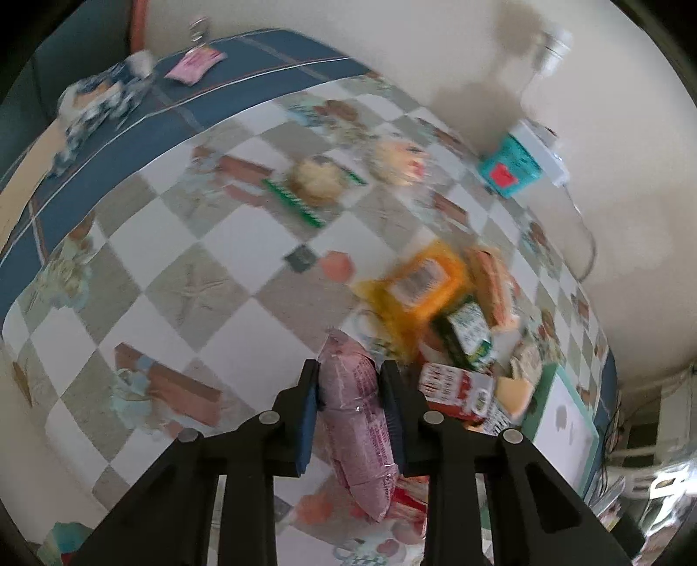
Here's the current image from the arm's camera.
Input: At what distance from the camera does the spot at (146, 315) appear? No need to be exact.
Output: 16 centimeters
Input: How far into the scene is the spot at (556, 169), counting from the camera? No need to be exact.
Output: 28 centimeters
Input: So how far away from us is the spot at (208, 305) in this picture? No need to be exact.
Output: 18 centimeters
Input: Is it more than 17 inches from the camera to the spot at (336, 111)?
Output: No
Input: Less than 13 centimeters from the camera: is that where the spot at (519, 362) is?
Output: No
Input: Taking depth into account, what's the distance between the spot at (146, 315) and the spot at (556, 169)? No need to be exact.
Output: 53 centimeters
